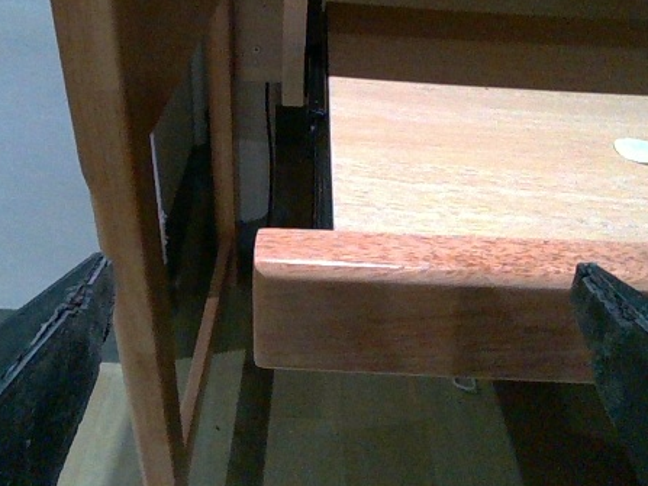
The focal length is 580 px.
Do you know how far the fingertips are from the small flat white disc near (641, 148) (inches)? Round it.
Measured from the fingertips, the small flat white disc near (641, 148) is 9 inches away.
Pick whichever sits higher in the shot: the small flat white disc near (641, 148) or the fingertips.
The small flat white disc near (641, 148) is higher in the shot.
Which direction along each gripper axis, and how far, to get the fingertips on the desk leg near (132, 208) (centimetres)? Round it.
The fingertips will meet the desk leg near (132, 208) after a gripper-frame move of 12 centimetres to the left, 16 centimetres down and 26 centimetres forward.
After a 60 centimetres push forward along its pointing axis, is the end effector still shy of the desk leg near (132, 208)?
No.
